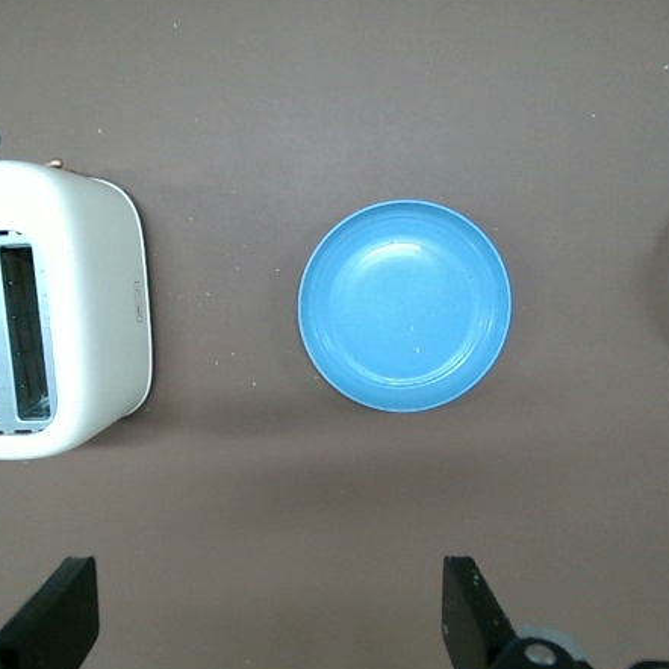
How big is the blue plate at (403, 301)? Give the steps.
Real span ≈ 19.8 cm
Edges: (298, 305), (510, 305)
Span in the image = 510 - 298 = 212 px
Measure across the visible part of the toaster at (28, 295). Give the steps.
Real span ≈ 21.4 cm
Edges: (16, 161), (43, 457)
Span in the image = sqrt((43 - 16)^2 + (457 - 161)^2) = 297 px
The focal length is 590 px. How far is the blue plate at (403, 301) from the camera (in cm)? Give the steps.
Distance = focal length * real span / span in the image = 590 * 19.8 / 212 = 55.1 cm
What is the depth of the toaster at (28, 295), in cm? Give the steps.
Distance = focal length * real span / span in the image = 590 * 21.4 / 297 = 42.5 cm
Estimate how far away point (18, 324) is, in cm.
43.7
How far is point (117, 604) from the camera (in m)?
0.628
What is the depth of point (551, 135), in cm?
54.3
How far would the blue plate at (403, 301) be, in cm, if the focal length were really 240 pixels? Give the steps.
Distance = focal length * real span / span in the image = 240 * 19.8 / 212 = 22.4 cm
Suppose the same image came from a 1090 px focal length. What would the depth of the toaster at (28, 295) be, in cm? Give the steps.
Distance = focal length * real span / span in the image = 1090 * 21.4 / 297 = 78.5 cm
